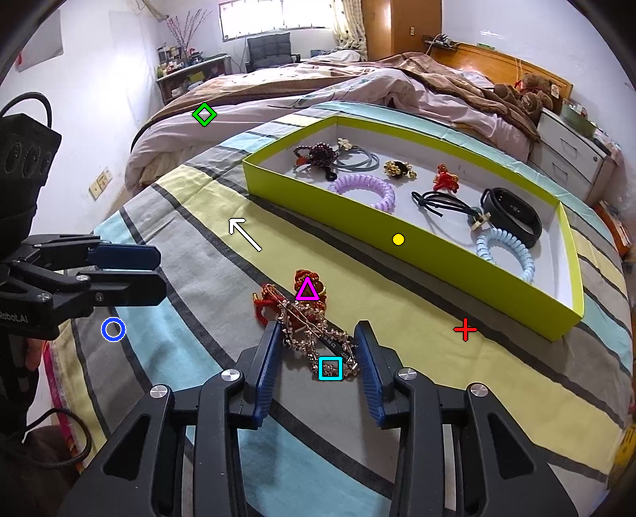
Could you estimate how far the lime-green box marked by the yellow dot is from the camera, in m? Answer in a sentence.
As far as I can tell, the lime-green box marked by the yellow dot is 0.140 m from the camera.
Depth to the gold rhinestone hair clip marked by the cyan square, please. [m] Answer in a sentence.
The gold rhinestone hair clip marked by the cyan square lies at roughly 0.114 m from the camera.
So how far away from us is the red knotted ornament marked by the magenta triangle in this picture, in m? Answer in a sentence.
From where the picture was taken, the red knotted ornament marked by the magenta triangle is about 0.138 m away.
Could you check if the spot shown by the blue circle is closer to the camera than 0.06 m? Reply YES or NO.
NO.
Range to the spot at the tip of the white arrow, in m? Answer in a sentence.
Seen from the camera, the spot at the tip of the white arrow lies at a depth of 0.189 m.
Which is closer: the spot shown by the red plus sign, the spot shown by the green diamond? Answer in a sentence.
Between the spot shown by the red plus sign and the spot shown by the green diamond, the one that comes first in depth is the spot shown by the red plus sign.
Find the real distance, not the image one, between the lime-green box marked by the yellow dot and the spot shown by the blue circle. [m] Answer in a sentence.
In the real scene, the lime-green box marked by the yellow dot and the spot shown by the blue circle are separated by 0.208 m, point to point.
